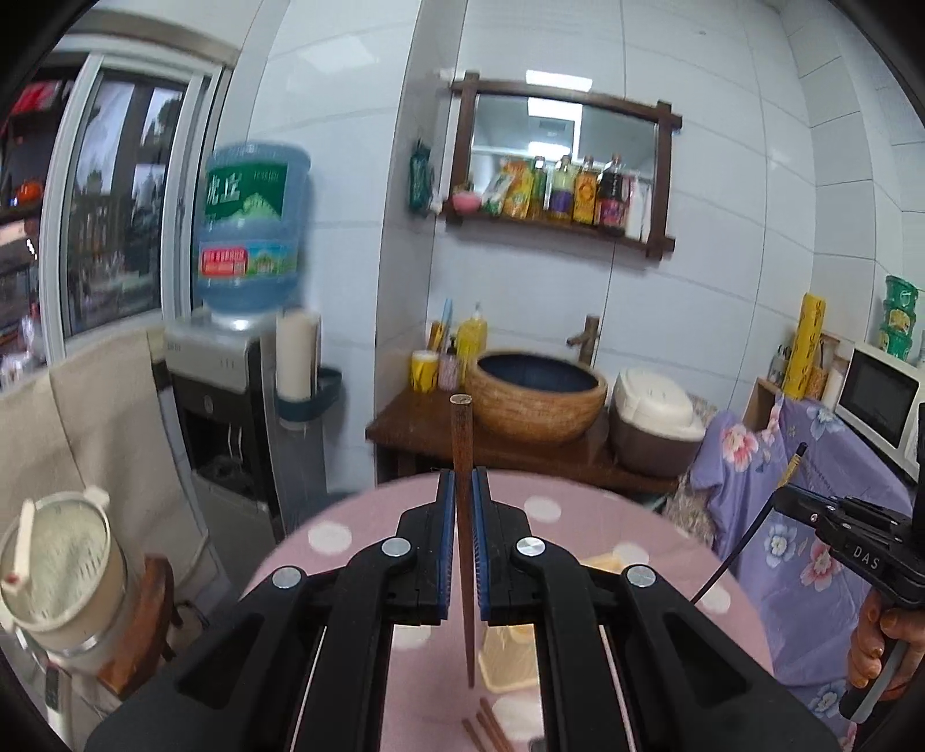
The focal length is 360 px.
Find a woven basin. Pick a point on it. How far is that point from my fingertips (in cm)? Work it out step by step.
Where the fingertips would meet: pixel (462, 480), depth ≈ 13.1 cm
Woven basin: pixel (538, 400), depth ≈ 76.8 cm
Ahead = object depth - fingertip depth = 76.8 - 13.1 = 63.7 cm
Right of the fingertips ≈ 16.5 cm
Down from the fingertips ≈ -0.9 cm
Distance = √(ahead² + right² + down²) = √(63.7² + 16.5² + (-0.9)²) = 65.8 cm
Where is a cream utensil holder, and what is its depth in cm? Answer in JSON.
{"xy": [509, 666], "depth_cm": 26.2}
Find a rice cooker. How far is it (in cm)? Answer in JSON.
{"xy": [654, 428], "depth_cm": 67.7}
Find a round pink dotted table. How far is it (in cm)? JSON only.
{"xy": [359, 515], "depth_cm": 55.2}
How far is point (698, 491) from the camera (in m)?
0.718
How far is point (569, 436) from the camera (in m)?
0.833
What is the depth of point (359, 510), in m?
0.564
